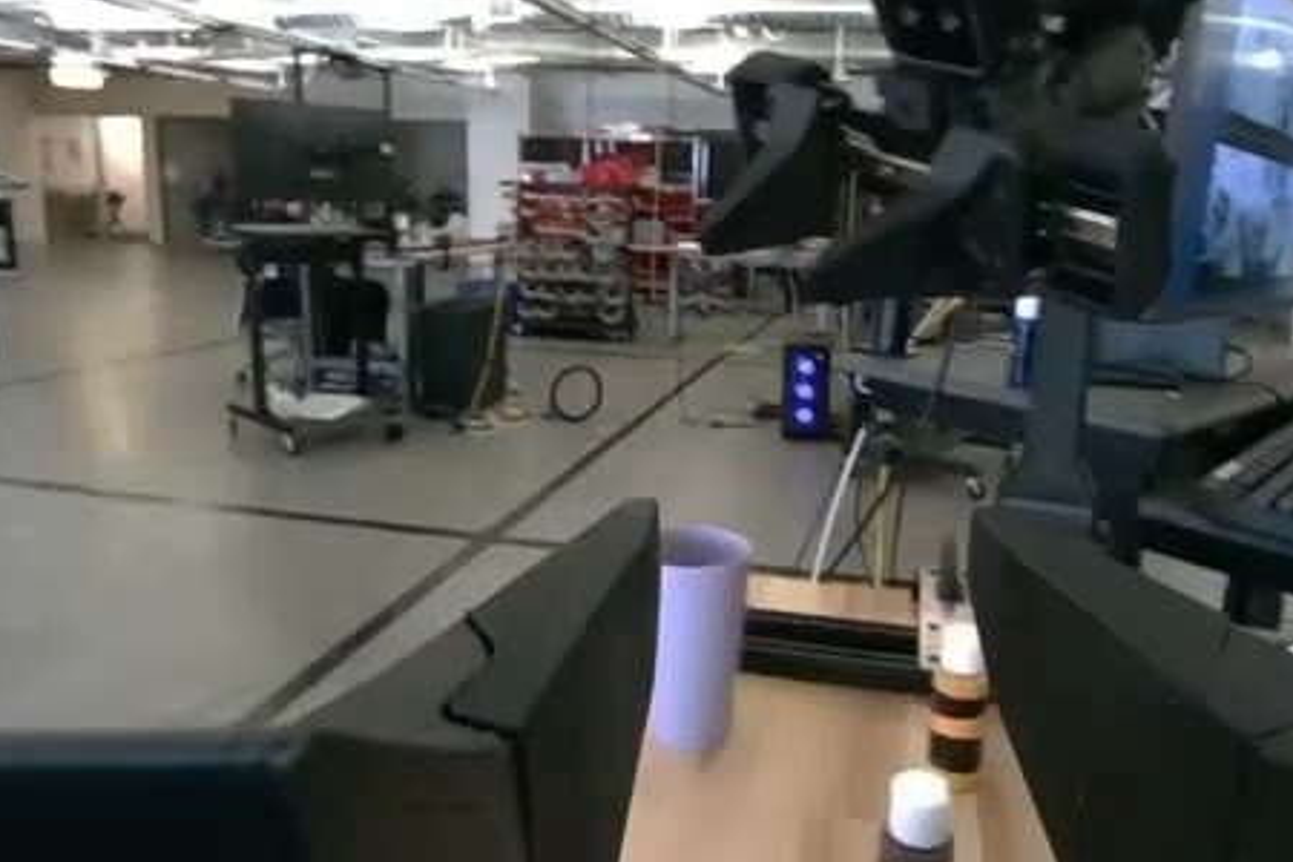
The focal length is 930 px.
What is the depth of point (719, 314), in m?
6.60
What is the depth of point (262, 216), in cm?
391.4
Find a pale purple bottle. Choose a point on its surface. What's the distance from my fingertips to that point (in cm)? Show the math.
Where the fingertips would meet: pixel (818, 542), depth ≈ 11.0 cm
Pale purple bottle: pixel (699, 636), depth ≈ 58.5 cm
Ahead = object depth − fingertip depth = 58.5 − 11.0 = 47.5 cm
Right of the fingertips ≈ -3.1 cm
Down from the fingertips ≈ 14.3 cm
Straight-line distance = √(ahead² + right² + down²) = √(47.5² + (-3.1)² + 14.3²) = 49.7 cm
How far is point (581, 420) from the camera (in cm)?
446.3
